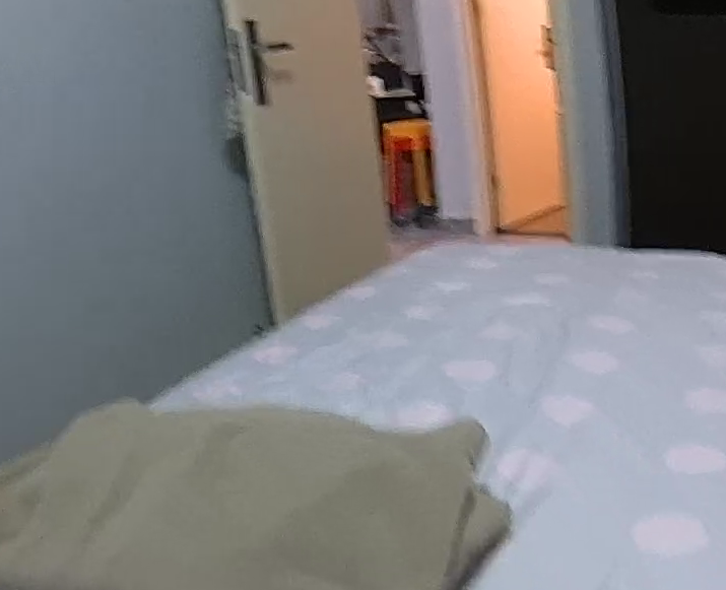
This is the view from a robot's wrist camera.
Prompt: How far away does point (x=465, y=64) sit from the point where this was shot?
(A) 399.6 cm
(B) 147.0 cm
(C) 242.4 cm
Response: A

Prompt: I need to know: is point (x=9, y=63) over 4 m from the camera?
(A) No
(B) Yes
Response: A

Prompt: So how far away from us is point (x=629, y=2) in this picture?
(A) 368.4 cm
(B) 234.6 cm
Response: B

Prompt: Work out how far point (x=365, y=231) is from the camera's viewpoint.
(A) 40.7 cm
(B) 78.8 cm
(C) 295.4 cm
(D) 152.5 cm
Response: C

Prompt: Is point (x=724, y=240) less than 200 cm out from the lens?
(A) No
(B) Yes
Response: A

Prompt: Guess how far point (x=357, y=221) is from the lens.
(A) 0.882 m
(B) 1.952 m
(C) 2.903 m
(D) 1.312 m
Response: C

